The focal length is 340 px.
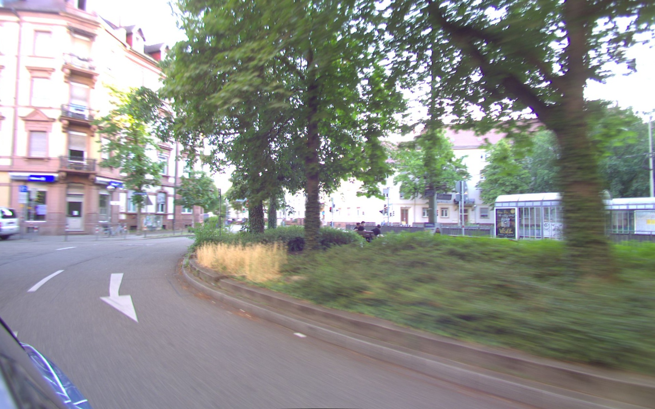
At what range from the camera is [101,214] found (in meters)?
29.3

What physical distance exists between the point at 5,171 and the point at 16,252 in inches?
557

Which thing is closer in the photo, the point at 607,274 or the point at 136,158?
the point at 607,274

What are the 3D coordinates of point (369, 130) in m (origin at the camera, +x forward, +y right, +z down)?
(9.57, 1.33, -1.99)

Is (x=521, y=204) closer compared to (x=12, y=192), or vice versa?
(x=521, y=204)

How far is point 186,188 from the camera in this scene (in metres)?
31.4

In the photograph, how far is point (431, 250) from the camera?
8.14m

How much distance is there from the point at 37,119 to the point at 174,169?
1241 cm

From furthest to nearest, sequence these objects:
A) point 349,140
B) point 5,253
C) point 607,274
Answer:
point 5,253 > point 349,140 > point 607,274

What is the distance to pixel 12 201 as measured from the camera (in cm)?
2396

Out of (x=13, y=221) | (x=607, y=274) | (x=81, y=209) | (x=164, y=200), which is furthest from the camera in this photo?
(x=164, y=200)

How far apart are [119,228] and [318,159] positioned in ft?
68.0

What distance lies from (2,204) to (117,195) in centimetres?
719

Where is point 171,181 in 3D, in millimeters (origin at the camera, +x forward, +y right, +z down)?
(35123, -15538, -2245)

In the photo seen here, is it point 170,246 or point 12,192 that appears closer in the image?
point 170,246

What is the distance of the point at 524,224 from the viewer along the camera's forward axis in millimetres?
18834

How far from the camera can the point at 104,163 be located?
24.1 m

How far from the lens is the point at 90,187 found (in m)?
25.8

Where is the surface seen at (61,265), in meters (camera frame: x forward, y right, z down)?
(10.39, -7.95, 1.85)

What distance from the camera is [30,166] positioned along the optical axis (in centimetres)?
2429

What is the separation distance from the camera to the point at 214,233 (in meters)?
15.8

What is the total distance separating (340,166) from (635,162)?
1329 inches

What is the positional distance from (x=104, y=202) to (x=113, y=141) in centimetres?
627
